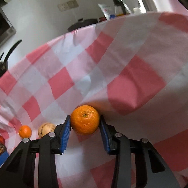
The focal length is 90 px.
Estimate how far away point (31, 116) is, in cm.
21.0
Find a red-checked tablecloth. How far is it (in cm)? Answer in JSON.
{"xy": [61, 85], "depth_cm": 18.7}
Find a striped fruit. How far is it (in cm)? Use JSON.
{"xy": [46, 129], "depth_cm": 14.6}
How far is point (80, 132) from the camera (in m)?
0.101
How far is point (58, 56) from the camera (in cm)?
17.7
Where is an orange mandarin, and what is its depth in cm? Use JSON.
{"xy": [85, 119], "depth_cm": 9.7}
